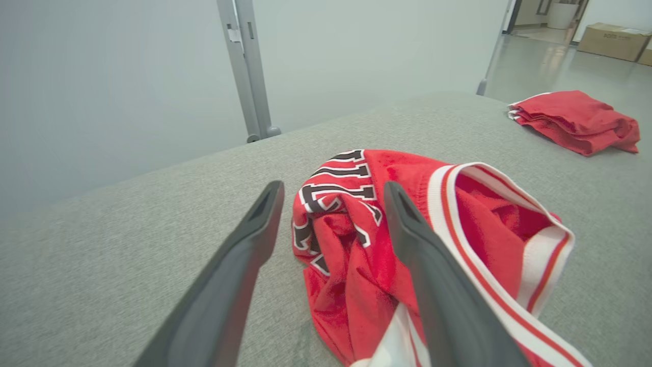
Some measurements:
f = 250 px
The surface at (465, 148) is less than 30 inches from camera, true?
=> yes
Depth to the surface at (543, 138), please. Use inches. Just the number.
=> 14.2
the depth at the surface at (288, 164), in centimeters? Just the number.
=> 29.0
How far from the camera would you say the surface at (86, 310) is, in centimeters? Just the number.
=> 16.0
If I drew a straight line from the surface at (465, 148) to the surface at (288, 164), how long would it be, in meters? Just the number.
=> 0.238
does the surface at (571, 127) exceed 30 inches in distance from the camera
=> no
